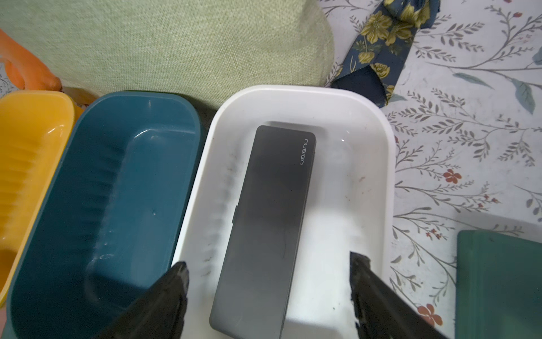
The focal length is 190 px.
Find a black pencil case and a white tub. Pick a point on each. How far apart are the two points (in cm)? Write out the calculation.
Black pencil case: pixel (273, 205), depth ≈ 19.5 cm
White tub: pixel (293, 91), depth ≈ 17.9 cm
Gap in the image plane ≈ 10.5 cm
Depth gap = 19.5 - 17.9 = 1.6 cm
Total distance = √(gap in the image plane² + depth gap²) = √(10.5² + 1.6²) = 10.6 cm
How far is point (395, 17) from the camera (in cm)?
23.9
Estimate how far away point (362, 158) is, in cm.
20.0
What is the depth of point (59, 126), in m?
0.32
